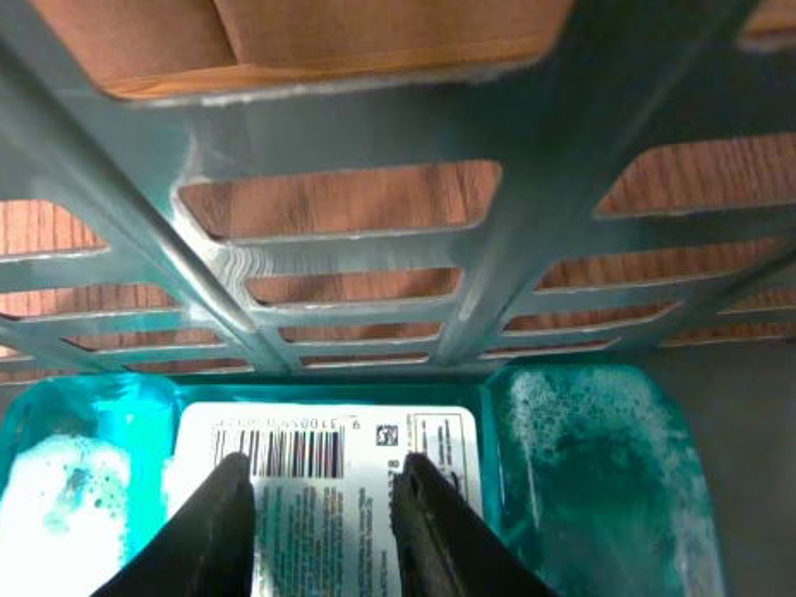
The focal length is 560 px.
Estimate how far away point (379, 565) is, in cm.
9.8
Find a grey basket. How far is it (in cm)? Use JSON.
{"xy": [337, 134], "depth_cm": 4.5}
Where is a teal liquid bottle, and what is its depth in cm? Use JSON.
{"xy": [577, 477], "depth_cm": 9.9}
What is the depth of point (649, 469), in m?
0.099
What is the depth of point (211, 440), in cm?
10.8
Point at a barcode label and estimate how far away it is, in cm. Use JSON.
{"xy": [328, 446], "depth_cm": 10.6}
